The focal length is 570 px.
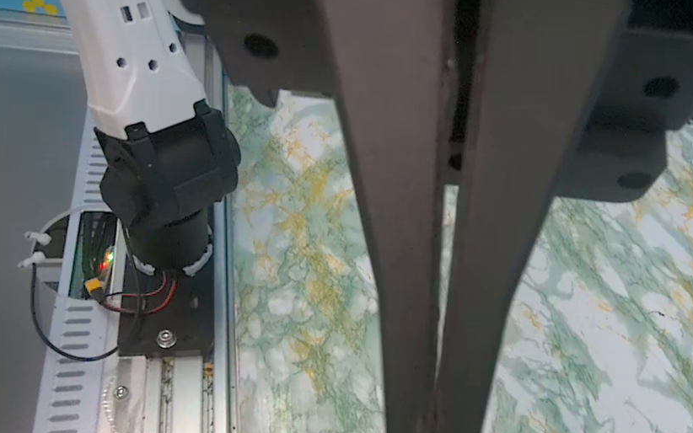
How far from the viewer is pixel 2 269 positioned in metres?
0.501

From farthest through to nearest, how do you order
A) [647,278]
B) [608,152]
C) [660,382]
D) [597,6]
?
1. [647,278]
2. [660,382]
3. [608,152]
4. [597,6]

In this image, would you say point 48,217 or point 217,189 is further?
point 48,217

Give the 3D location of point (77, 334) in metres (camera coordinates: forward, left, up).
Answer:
(0.472, 0.205, -0.089)

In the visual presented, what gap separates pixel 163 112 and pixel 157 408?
8.05 inches

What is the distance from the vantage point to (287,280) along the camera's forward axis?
0.536 meters

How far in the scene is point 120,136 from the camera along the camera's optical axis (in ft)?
1.326

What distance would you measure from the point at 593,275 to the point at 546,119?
0.582 metres

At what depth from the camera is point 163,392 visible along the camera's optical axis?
45.1cm

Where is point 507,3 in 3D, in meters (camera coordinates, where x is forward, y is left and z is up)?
(0.083, -0.024, 0.028)

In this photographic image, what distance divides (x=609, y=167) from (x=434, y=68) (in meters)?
0.064

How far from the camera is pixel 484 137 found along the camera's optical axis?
8.1cm

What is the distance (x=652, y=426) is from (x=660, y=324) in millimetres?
124

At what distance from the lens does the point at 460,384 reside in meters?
0.079

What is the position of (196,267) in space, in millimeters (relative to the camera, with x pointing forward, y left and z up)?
(514, 124, -44)

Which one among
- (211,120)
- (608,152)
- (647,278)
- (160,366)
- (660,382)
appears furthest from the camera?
(647,278)

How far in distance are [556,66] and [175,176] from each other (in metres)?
0.365

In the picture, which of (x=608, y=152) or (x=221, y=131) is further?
(x=221, y=131)

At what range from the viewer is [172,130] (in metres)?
0.414

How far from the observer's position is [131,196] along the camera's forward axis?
41.9 centimetres

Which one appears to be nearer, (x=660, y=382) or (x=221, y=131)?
(x=221, y=131)

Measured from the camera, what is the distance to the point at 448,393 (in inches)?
3.10

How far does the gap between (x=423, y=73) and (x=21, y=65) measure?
0.678 m
